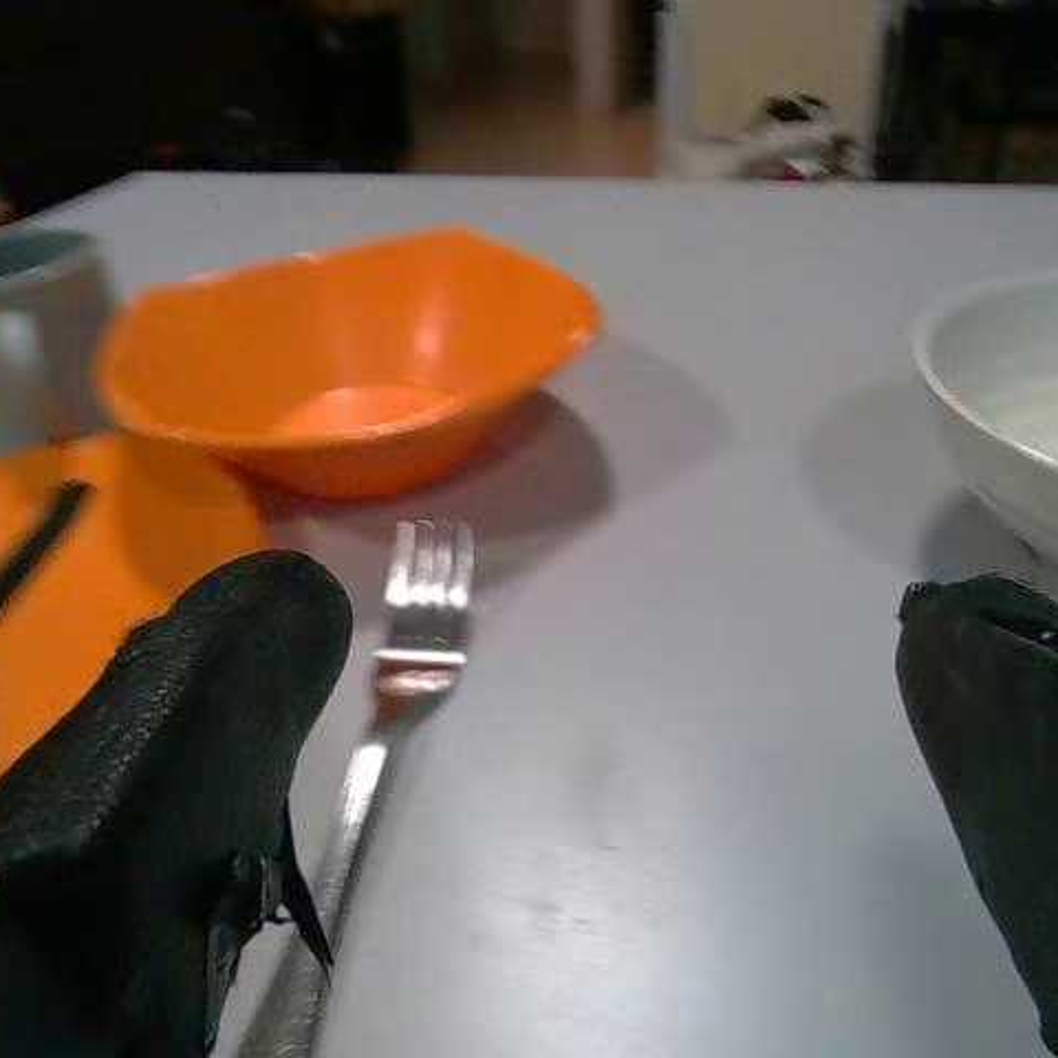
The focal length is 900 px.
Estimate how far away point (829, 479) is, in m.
0.337
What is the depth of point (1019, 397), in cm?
32.6
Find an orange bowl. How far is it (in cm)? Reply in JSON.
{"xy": [349, 373], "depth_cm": 40.4}
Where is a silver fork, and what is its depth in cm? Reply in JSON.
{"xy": [422, 655], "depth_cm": 27.7}
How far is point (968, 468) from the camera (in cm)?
25.8
